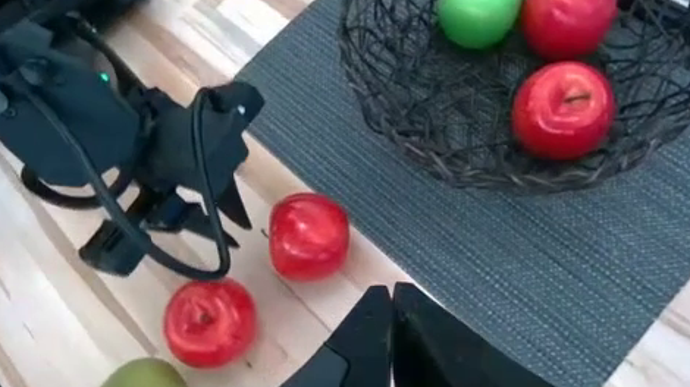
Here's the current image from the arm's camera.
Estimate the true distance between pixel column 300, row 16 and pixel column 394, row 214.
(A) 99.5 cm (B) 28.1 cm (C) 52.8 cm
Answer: B
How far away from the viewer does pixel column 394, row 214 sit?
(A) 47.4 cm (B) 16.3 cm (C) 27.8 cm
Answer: A
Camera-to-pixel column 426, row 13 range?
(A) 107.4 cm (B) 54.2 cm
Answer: B
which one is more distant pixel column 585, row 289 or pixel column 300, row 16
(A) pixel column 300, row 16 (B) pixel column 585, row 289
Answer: A
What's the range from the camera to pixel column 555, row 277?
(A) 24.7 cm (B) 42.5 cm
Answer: B
